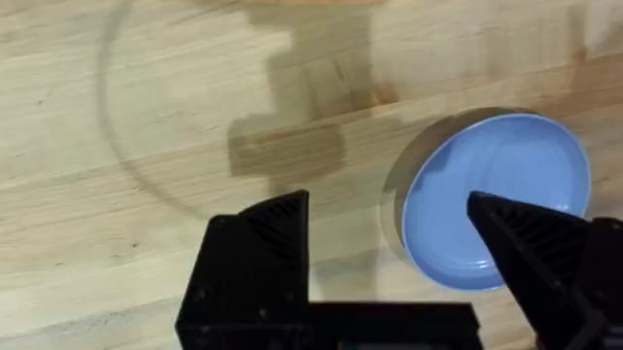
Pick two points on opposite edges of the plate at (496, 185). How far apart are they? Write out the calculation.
Real span: about 17.1 cm
Opposite edges: (416, 264), (568, 130)
Span in the image = sqrt((568 - 416)^2 + (264 - 130)^2) = 203 px
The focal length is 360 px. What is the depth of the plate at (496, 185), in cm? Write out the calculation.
Depth = focal length * real span / span in the image = 360 * 17.1 / 203 = 30.3 cm
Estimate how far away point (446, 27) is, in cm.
29.5
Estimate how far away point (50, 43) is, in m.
0.27
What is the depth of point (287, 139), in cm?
30.9
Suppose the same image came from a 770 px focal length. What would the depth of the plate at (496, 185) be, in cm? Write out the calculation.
Depth = focal length * real span / span in the image = 770 * 17.1 / 203 = 64.9 cm
